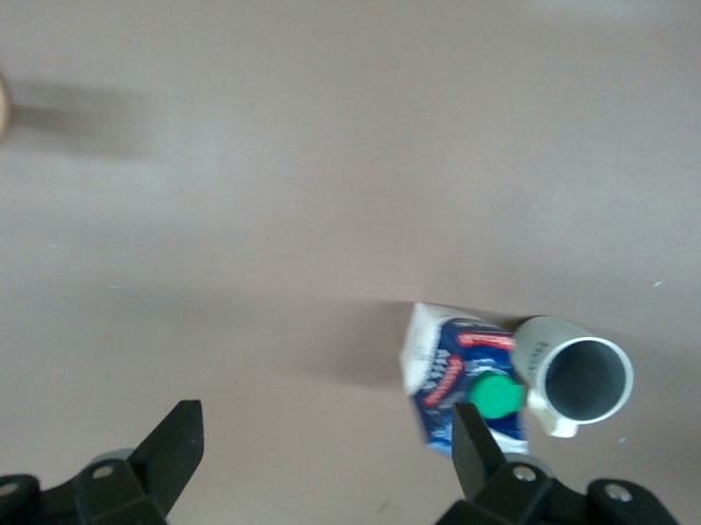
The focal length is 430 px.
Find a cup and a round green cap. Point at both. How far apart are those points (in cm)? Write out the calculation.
Cup: at (585, 382), depth ~ 42.7 cm
Round green cap: at (495, 394), depth ~ 28.4 cm
Gap in the image plane ~ 14.3 cm
Depth gap = 42.7 - 28.4 = 14.3 cm
Distance = sqrt(gap in the image plane**2 + depth gap**2) = sqrt(14.3**2 + 14.3**2) = 20.2 cm
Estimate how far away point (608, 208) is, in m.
0.46
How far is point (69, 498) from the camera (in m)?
0.10
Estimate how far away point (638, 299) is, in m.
0.47
